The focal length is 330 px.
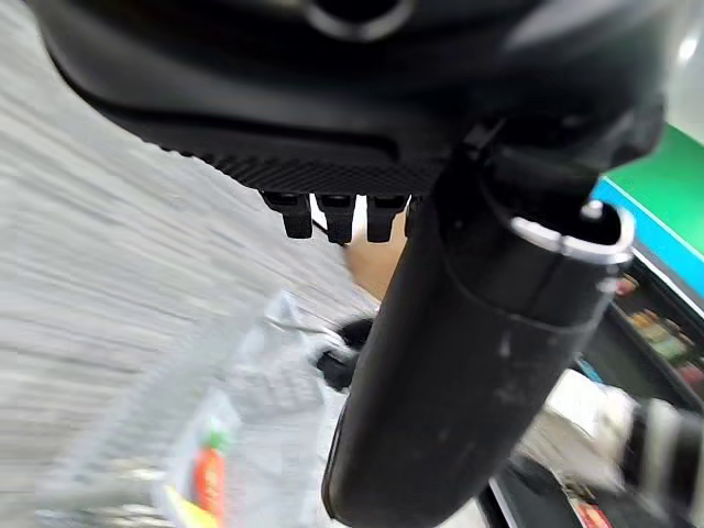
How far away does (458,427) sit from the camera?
77 mm

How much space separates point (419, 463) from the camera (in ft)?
0.293

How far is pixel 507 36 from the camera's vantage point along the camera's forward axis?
41mm

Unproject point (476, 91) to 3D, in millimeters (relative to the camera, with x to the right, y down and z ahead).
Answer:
(15, -26, 47)

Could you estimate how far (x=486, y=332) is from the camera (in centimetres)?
6.4

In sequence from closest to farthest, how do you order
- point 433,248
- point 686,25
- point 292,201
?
point 686,25 → point 433,248 → point 292,201

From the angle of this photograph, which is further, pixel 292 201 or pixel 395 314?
pixel 292 201

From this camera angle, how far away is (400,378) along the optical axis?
7.8cm

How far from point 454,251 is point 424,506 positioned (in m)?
0.078

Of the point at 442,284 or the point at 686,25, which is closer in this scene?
the point at 686,25

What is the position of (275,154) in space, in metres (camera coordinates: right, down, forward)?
(-0.018, -0.024, 0.063)

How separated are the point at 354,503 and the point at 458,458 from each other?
52mm

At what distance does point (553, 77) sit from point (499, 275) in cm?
3.0

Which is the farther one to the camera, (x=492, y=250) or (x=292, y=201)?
(x=292, y=201)

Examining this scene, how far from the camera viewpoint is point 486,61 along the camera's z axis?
43 millimetres

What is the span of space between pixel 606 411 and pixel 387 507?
22.2 cm

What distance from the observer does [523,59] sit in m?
0.043

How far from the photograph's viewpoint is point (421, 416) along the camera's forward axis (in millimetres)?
80

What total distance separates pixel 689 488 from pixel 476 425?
0.791 ft

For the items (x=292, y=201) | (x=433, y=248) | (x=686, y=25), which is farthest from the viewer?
(x=292, y=201)

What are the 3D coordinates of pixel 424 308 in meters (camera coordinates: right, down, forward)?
(0.011, 0.006, 0.069)

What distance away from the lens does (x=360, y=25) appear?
0.040m

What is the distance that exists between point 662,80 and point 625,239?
0.93 inches
